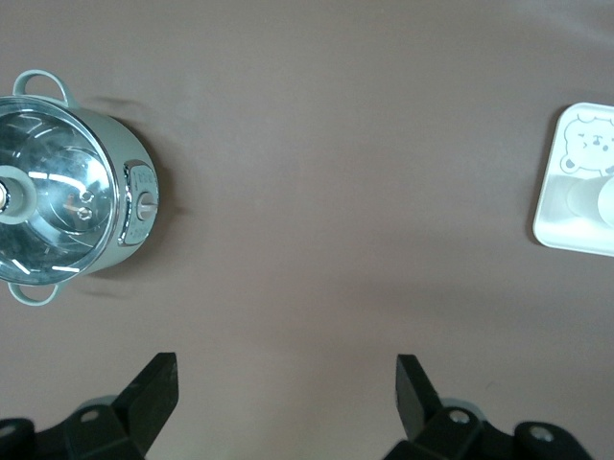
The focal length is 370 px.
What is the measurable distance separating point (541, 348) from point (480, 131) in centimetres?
37.3

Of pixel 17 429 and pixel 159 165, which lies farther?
pixel 159 165

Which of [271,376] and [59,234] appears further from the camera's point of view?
[271,376]

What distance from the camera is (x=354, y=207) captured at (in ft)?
1.948

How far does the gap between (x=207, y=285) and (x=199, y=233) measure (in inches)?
3.46

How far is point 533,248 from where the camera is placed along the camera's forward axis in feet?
1.946

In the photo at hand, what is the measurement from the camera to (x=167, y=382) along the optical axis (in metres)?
0.142

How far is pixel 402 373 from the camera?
141 millimetres

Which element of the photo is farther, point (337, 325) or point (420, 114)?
point (337, 325)

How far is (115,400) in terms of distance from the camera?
0.381 feet

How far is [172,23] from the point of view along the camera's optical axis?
0.563 m

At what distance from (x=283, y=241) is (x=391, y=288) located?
0.194 m

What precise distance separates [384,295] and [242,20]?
48.4 centimetres

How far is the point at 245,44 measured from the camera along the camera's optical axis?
1.850ft

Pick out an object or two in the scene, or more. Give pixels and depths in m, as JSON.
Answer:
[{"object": "tray", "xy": [566, 205], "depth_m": 0.579}, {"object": "brown mat", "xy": [289, 384], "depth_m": 0.640}]

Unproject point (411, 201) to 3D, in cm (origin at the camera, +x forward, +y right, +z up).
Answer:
(58.9, 16.0, 5.1)

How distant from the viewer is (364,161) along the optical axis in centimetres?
58.3

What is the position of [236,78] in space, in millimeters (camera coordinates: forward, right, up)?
(571, -114, 241)
